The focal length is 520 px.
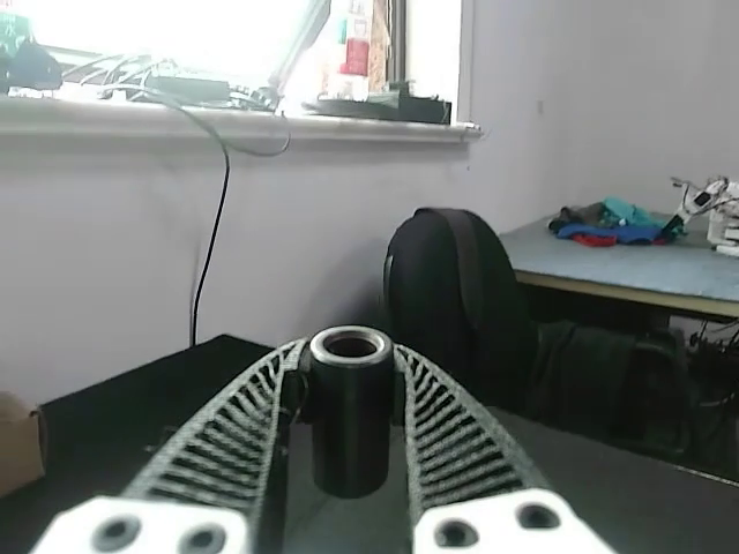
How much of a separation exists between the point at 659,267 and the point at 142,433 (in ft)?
2.564

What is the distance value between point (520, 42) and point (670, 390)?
0.964 meters

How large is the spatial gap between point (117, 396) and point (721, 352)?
1018 mm

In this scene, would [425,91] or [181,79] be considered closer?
[181,79]

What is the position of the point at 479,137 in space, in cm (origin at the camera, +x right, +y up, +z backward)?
(25.8, 29.8, -119.3)

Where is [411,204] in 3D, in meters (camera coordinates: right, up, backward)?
(0.086, 0.121, -0.990)

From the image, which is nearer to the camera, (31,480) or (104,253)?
(31,480)

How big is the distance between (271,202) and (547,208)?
3.267ft

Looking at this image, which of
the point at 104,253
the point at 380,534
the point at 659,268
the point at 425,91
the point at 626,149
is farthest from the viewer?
the point at 626,149

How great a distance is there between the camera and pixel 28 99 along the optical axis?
0.427m

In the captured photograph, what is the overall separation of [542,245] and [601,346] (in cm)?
29.8

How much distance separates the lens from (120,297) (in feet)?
1.785

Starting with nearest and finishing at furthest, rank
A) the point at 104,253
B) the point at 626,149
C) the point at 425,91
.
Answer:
1. the point at 104,253
2. the point at 425,91
3. the point at 626,149

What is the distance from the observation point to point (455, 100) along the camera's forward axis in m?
1.106

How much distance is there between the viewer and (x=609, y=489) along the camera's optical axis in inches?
14.10

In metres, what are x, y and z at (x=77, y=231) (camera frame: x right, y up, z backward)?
(-0.273, 0.036, -0.499)

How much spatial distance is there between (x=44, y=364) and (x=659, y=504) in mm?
517

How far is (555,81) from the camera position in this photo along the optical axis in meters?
1.512

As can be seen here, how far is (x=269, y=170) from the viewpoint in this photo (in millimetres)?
690

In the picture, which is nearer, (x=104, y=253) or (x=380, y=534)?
(x=380, y=534)

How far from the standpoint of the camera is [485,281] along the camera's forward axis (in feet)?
2.334

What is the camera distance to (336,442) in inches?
4.90

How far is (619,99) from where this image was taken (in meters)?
1.431
